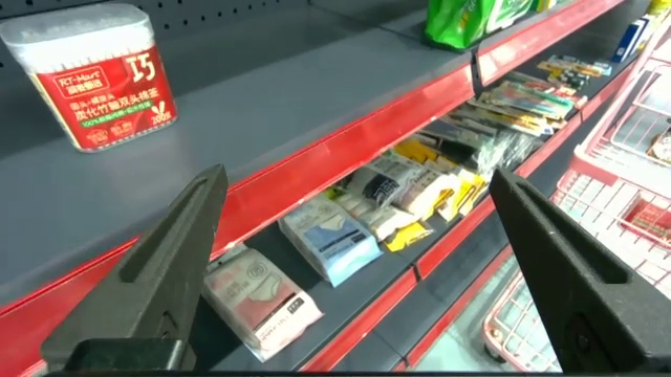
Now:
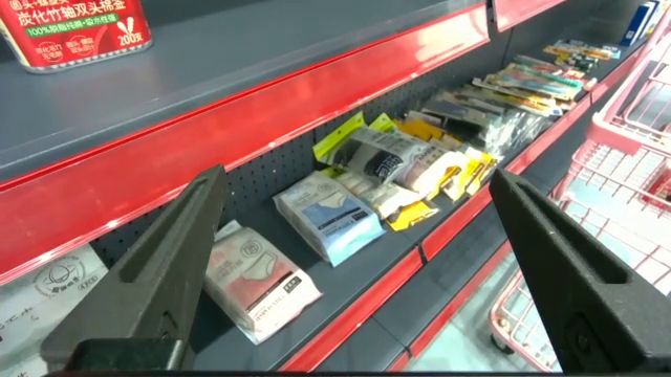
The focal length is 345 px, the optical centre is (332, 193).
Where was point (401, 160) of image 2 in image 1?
[397, 184]
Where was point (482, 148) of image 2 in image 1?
[475, 170]
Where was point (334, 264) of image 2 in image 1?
[335, 284]
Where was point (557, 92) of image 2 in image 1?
[548, 112]
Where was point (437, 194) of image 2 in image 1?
[432, 215]
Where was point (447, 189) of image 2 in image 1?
[441, 209]
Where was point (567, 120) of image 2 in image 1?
[558, 139]
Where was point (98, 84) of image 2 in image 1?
[138, 165]
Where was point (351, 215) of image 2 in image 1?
[350, 237]
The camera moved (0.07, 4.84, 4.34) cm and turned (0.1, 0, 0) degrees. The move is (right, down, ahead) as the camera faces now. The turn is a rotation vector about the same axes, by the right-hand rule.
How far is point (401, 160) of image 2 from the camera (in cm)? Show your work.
Match in image 1: (397, 184)
Lens distortion: small
With the camera's turn undone = (397, 184) rotated by (-0.1, 0, 0) degrees = (397, 185)
Parallax in y = 185 − 160 = 25 px
Pixels from centre = 185 − 193 = -8 px
Depth = (focal length × move down − pixels from centre × move ahead) / parallax = (345 × 4.84 − (-8) × 4.34) / 25 = (1669.8 − (-34.72)) / 25 = 1704.52 / 25 = 68.2 cm
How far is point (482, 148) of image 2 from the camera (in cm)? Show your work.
Match in image 1: (475, 170)
Lens distortion: small
With the camera's turn undone = (475, 170) rotated by (-0.1, 0, 0) degrees = (475, 171)
Parallax in y = 171 − 148 = 23 px
Pixels from centre = 171 − 193 = -22 px
Depth = (focal length × move down − pixels from centre × move ahead) / parallax = (345 × 4.84 − (-22) × 4.34) / 23 = (1669.8 − (-95.48)) / 23 = 1765.28 / 23 = 76.8 cm
